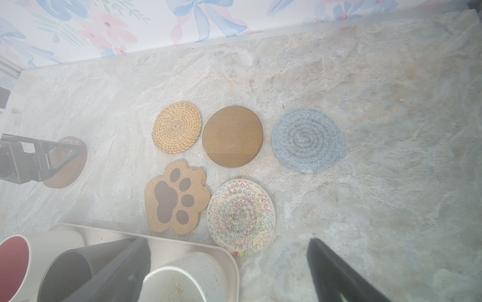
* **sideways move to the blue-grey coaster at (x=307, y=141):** right: 13.2 cm
